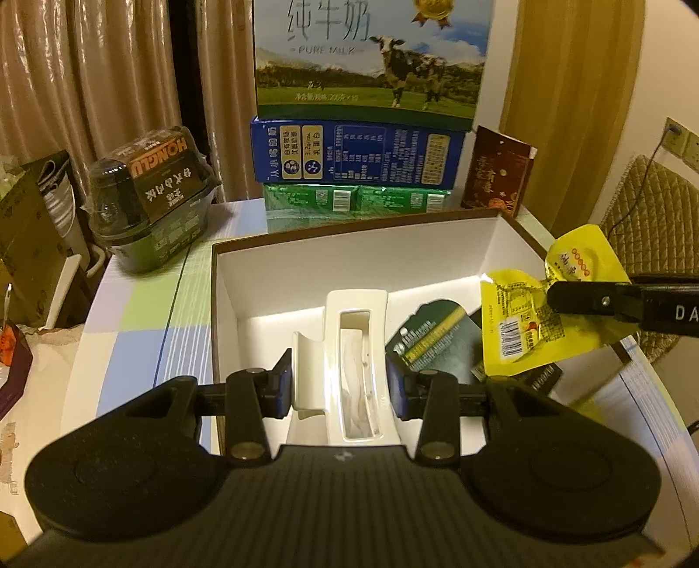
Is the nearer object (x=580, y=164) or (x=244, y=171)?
(x=580, y=164)

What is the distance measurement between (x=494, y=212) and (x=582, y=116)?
55.4 cm

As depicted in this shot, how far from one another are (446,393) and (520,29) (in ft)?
2.254

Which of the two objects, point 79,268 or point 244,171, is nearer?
point 79,268

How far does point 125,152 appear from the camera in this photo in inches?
13.13

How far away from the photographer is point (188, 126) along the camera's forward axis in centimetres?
115.7

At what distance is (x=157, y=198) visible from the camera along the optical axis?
1.213 feet

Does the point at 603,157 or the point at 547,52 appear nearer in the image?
the point at 547,52

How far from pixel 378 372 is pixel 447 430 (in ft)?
0.189

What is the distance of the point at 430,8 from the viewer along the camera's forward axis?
0.257 meters

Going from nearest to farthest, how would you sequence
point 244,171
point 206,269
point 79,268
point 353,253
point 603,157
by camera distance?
point 353,253 < point 206,269 < point 603,157 < point 79,268 < point 244,171

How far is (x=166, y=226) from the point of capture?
402 millimetres

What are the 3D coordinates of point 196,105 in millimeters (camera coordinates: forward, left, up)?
(1099, 603, 719)

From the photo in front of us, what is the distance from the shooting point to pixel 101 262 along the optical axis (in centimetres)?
120.2

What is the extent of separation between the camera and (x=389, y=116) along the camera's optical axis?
1.186ft

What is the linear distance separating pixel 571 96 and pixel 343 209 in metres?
0.626

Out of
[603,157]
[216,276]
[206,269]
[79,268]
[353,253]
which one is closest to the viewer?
[216,276]

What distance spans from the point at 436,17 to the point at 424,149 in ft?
0.581

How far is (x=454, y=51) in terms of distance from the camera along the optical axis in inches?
11.52

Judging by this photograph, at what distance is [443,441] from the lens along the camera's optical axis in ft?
0.209

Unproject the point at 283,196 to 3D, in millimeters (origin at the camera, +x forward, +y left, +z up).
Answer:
(440, 85, 117)

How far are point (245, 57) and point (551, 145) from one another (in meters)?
1.083

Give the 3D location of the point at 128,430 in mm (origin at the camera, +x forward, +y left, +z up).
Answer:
(57, 49, -34)
